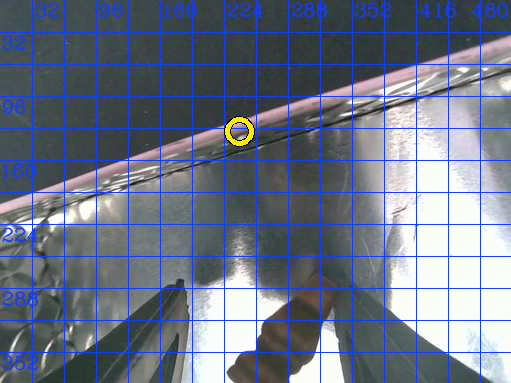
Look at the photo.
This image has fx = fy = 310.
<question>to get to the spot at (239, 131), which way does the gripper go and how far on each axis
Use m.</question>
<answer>Measured from the fingertips in the gripper frame, the spot at (239, 131) lies 0.005 metres to the left, 0.057 metres up and 0.015 metres back.</answer>
